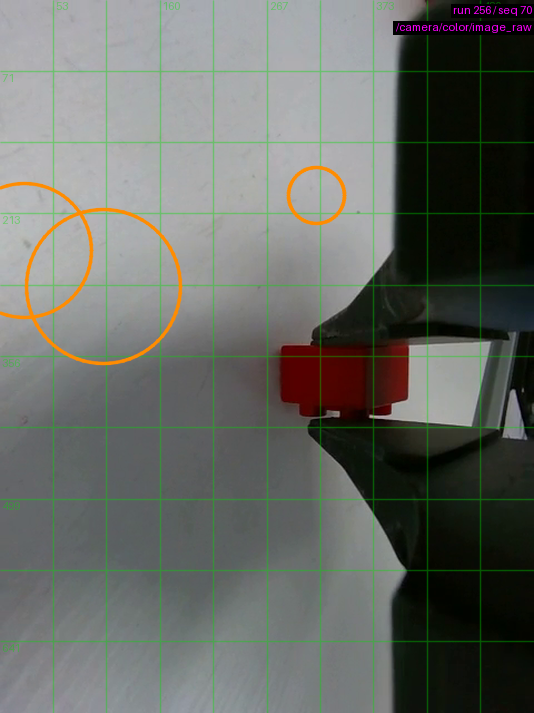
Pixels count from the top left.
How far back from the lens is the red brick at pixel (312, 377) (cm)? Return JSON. {"answer_cm": 14.0}
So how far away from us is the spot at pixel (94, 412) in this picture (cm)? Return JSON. {"answer_cm": 9.8}
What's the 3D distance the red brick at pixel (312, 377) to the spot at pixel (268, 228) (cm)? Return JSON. {"answer_cm": 5.5}
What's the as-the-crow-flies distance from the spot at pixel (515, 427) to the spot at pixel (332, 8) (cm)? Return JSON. {"answer_cm": 33.4}
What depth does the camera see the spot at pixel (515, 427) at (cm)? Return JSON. {"answer_cm": 37.4}
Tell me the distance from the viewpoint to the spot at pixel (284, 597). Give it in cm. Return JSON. {"answer_cm": 13.9}
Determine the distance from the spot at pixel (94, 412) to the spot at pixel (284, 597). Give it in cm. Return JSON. {"answer_cm": 8.8}
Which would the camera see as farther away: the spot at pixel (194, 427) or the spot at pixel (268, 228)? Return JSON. {"answer": "spot at pixel (268, 228)"}
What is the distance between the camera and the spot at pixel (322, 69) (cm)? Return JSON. {"answer_cm": 19.3}
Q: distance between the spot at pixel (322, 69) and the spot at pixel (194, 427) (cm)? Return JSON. {"answer_cm": 17.2}
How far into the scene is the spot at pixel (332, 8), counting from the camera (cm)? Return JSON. {"answer_cm": 20.6}
